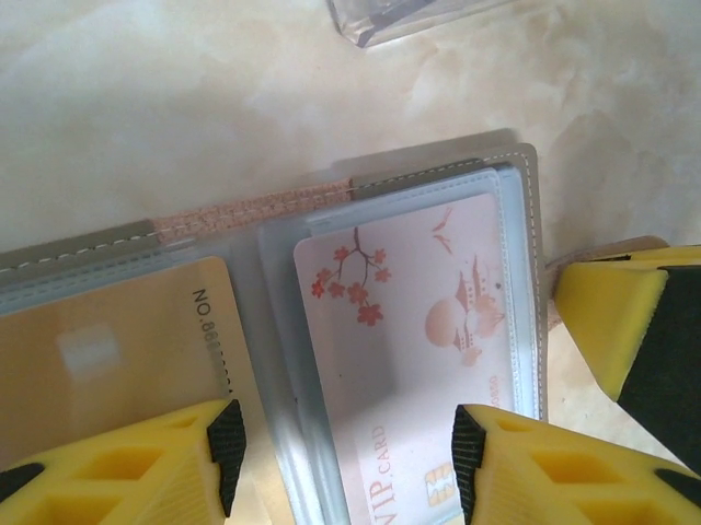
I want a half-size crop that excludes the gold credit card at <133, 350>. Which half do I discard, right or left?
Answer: left
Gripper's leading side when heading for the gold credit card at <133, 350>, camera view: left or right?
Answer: left
